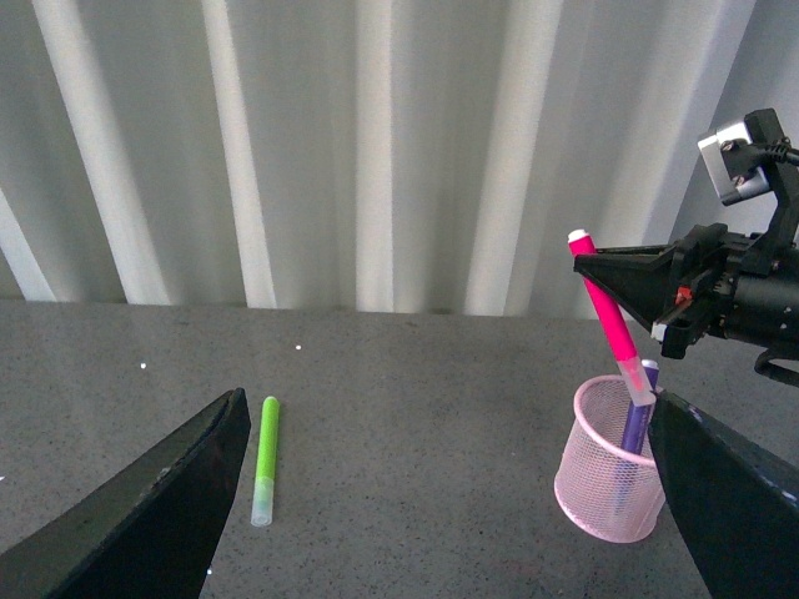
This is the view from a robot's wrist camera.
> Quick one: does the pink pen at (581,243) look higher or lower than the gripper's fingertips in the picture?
Higher.
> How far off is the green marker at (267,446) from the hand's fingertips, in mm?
373 millimeters.
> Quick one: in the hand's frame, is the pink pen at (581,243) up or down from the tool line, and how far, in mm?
Down 52 millimeters.
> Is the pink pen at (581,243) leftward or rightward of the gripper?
Right.
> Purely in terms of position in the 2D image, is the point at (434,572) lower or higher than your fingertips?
Lower.
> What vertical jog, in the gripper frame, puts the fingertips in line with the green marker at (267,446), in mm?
Down 256 millimeters.
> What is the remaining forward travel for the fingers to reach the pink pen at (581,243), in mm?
212 millimeters.
